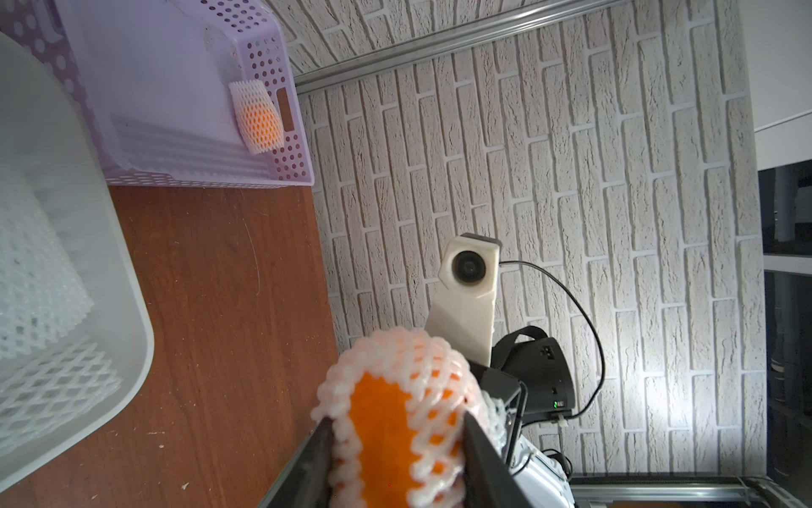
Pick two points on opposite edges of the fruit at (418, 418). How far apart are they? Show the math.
Real span ≈ 5.5 cm
Endpoints: (313, 418), (486, 418)
Apparent span = 486 - 313 = 173 px
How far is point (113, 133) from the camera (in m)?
0.214
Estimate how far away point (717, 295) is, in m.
0.594
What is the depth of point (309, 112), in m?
0.719
